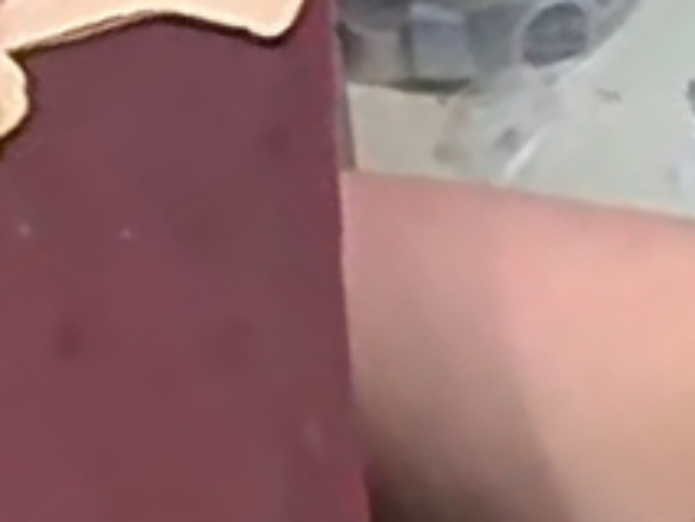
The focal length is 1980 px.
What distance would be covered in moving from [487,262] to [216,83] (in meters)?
0.112

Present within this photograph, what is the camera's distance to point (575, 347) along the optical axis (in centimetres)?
55.8

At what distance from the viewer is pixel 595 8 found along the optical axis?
4.671ft

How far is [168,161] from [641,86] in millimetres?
976

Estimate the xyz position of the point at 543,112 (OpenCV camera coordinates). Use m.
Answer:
(0.139, -0.106, 1.406)

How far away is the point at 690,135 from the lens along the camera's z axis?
4.622 feet

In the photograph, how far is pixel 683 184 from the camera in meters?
1.374

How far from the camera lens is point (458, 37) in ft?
4.613

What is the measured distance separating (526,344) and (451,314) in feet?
0.086

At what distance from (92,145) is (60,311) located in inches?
1.99

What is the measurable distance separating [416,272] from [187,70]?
107 millimetres

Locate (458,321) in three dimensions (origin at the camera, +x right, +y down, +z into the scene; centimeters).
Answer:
(3.2, 1.7, 57.3)

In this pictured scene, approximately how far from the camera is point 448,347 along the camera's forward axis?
568 mm

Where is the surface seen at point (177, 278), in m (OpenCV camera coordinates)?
(-0.040, 0.004, 0.483)

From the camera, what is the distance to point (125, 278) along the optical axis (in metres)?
0.482

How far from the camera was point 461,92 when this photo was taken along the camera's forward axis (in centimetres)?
143.3

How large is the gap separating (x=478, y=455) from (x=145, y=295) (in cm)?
11.7

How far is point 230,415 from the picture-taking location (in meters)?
0.463
